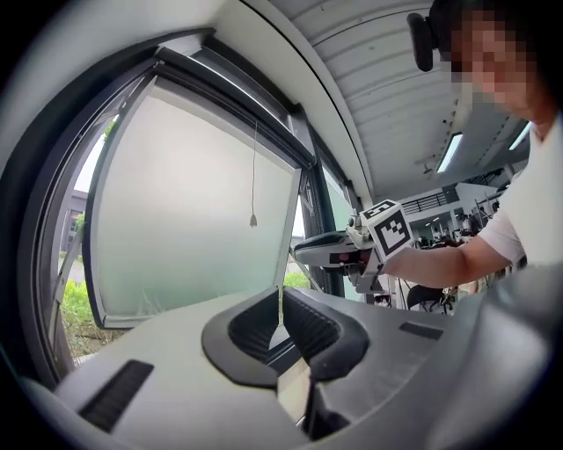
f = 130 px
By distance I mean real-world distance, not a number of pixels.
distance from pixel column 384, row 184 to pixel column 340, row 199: 8.3 ft
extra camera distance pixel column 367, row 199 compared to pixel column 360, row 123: 4.8 ft
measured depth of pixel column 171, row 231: 1.2 ft
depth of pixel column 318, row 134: 4.3 ft
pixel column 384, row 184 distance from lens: 9.3 ft
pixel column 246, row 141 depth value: 1.7 ft
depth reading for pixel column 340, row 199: 4.8 ft
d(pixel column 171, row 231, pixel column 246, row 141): 1.5 ft
